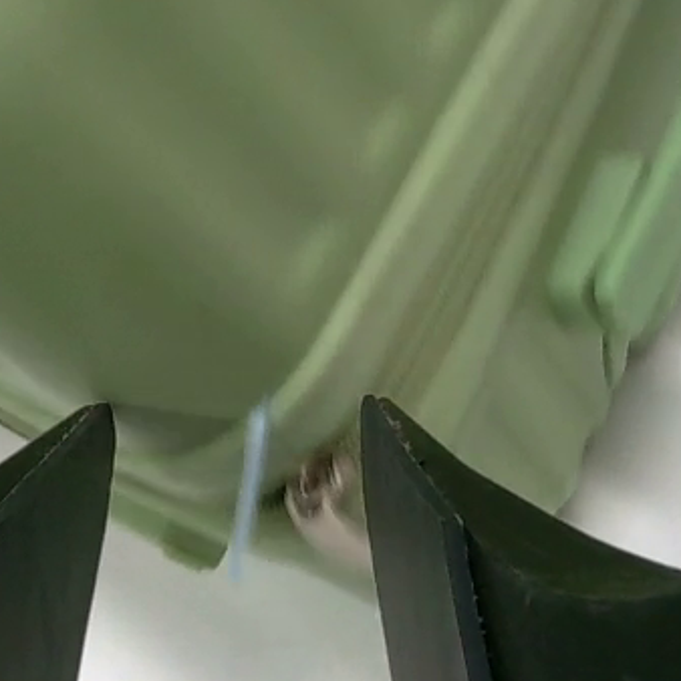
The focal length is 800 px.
fingertips to the thin light blue strip seen at [250, 482] ... 0.02 m
